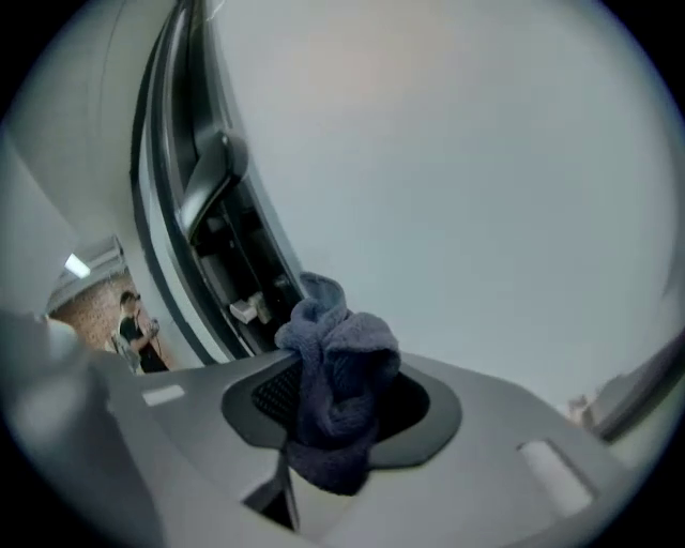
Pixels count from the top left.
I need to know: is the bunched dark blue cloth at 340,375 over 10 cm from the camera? no
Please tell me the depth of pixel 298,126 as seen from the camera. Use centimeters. 9.2 cm
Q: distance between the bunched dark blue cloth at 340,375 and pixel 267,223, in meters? 0.127 m
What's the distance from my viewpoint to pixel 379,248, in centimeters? 10.7 cm
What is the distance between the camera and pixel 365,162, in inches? 3.4 in
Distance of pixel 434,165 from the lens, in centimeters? 7.3 cm
